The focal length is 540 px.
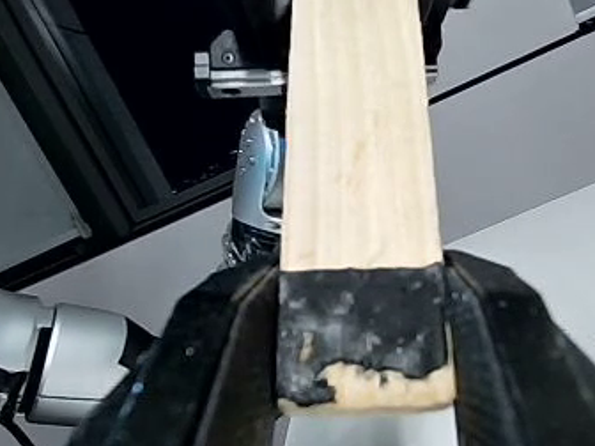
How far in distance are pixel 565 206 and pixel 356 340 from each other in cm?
80.2

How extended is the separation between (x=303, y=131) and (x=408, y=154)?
0.02m

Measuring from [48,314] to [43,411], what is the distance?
63 mm

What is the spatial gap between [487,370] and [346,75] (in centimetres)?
6.6

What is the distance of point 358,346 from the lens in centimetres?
8.1

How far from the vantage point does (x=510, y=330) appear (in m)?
0.06

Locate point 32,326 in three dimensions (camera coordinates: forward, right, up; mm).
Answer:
(383, -170, -68)

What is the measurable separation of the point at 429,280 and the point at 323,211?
21 mm

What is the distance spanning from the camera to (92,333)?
0.40m

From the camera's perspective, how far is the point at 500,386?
5.8cm

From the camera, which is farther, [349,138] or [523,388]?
[349,138]

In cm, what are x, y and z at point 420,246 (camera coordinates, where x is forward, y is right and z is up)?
(8.6, 2.0, -0.4)

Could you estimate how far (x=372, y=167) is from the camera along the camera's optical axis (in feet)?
0.31

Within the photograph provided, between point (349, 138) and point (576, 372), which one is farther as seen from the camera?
point (349, 138)

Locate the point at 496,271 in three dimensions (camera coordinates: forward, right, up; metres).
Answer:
(0.080, 0.031, -0.008)

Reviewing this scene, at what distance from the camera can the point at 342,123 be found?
10.0 cm

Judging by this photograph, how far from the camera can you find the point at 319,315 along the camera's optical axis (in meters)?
0.09

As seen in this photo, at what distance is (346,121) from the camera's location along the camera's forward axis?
10.0 cm

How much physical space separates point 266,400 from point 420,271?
0.101 ft

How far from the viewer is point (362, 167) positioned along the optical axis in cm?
9.4
